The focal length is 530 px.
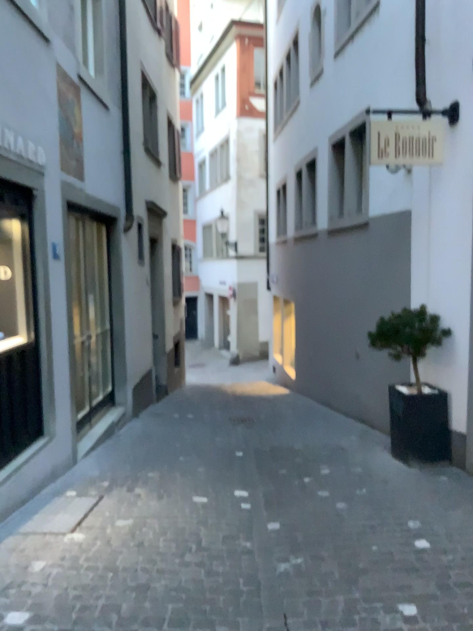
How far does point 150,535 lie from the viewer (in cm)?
330

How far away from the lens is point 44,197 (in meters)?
4.47

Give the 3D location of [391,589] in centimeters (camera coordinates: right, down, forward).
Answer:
(77, 138, 262)

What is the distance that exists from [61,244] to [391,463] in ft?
11.6

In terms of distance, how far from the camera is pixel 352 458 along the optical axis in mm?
4957

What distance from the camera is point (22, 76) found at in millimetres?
4180

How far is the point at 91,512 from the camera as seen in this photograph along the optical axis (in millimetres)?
3668

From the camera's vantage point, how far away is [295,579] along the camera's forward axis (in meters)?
2.76

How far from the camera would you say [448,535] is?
10.6 ft

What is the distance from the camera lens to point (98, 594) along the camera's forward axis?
2.59 metres

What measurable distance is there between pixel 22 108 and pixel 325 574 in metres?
3.88

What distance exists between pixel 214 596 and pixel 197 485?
174cm

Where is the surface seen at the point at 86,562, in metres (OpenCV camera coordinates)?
(-0.82, 1.39, 2.92)

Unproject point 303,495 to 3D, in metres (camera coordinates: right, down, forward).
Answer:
(0.52, 1.42, 4.06)

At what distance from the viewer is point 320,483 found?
170 inches

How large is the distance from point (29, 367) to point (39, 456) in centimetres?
73
